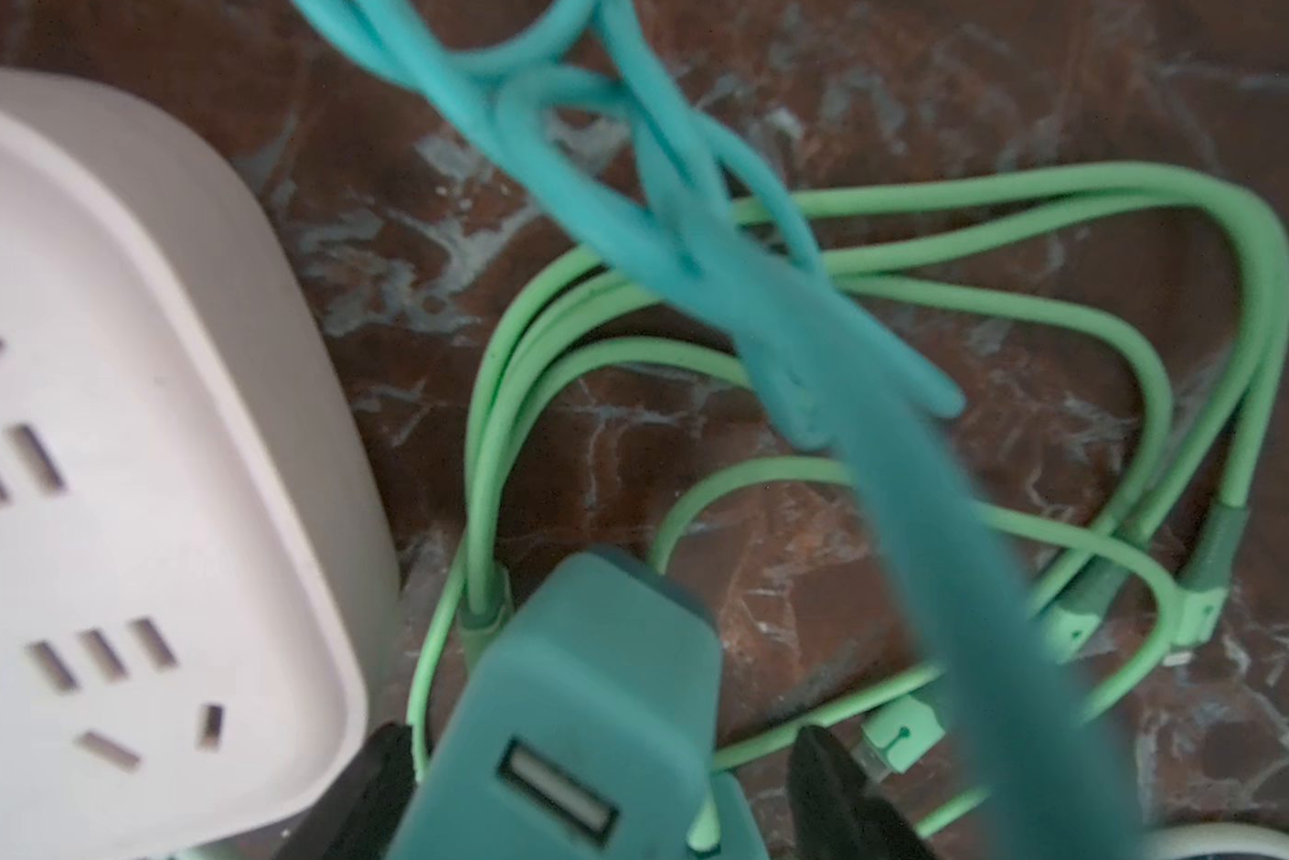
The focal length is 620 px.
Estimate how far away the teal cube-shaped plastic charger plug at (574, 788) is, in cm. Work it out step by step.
Physical size ≈ 2.6 cm
Edges: (448, 727), (685, 842)
Apparent size = √((685 − 448)² + (842 − 727)²) = 263 px
Distance from the camera = focal length × physical size ÷ apparent size = 620 × 2.6 ÷ 263 = 6.1 cm
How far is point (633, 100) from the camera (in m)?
0.079
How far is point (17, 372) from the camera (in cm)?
6.3
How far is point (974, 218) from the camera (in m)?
0.096
